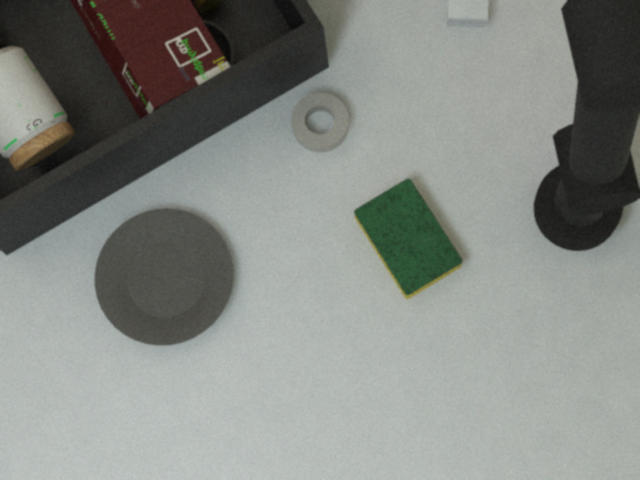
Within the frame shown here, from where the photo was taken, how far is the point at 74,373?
5.112 feet

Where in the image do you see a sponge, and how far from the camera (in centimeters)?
(408,238), 154.4 centimeters

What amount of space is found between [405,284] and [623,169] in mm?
278

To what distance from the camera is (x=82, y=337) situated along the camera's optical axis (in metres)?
1.566

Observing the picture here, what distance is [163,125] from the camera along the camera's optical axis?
59.16 inches

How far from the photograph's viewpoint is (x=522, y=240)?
156.6 cm

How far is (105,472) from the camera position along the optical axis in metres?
1.533

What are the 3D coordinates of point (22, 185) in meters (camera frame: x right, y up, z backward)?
(-0.319, 0.058, -1.604)

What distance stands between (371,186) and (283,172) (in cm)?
9.5

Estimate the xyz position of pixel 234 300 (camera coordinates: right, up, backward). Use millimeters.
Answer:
(-90, -63, -1567)

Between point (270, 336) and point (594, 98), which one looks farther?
point (270, 336)

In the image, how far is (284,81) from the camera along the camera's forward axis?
1582mm

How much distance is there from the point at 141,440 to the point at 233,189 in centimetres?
28.1

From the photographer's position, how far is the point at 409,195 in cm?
155.5

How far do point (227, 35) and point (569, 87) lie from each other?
371mm

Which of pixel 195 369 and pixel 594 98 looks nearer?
pixel 594 98

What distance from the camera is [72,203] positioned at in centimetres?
155.9
